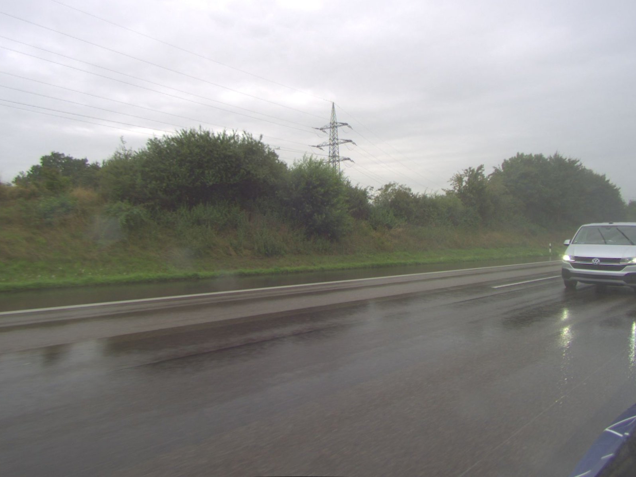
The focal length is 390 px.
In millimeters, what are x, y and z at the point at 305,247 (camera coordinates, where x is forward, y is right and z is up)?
(21382, -689, -443)

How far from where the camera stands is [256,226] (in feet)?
70.1

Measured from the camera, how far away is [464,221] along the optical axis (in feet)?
124

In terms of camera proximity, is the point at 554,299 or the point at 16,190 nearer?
the point at 554,299

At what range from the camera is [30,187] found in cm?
1664

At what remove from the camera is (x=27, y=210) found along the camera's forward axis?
597 inches

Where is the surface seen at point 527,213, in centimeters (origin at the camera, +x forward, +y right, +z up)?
(5576, 2879, 333)

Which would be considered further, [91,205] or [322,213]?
[322,213]

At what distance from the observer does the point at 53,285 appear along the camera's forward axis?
10.7 metres

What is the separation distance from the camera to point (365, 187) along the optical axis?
30.3 metres

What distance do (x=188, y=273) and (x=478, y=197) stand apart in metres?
35.6

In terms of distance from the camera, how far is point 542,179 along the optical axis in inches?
2104

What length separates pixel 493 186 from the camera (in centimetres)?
4152

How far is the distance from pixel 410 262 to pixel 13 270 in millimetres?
17971

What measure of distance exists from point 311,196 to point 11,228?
580 inches

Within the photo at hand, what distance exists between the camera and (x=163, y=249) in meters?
16.8

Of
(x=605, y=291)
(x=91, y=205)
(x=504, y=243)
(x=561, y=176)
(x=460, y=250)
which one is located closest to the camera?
(x=605, y=291)

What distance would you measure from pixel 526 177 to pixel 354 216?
112 feet

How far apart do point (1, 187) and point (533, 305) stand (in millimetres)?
19657

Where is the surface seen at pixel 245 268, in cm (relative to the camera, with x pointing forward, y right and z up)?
(1753, -327, -129)

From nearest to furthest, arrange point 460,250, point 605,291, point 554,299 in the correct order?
point 554,299 → point 605,291 → point 460,250

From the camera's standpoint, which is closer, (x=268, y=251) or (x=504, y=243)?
(x=268, y=251)

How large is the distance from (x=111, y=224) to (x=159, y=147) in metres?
5.41
